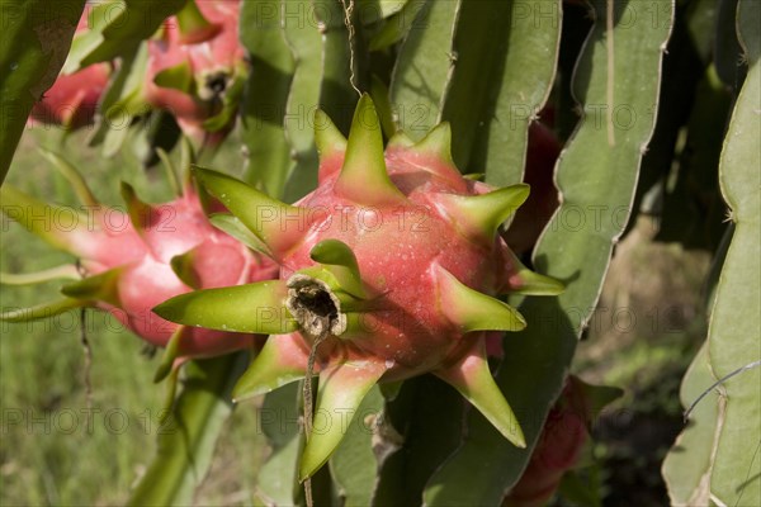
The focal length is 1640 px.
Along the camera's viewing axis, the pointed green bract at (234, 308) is 60.6 cm out.
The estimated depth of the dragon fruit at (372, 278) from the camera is 59.6 cm.
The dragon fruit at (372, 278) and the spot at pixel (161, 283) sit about 13.9 cm from each other.
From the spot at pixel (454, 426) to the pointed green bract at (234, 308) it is 16.0 cm.
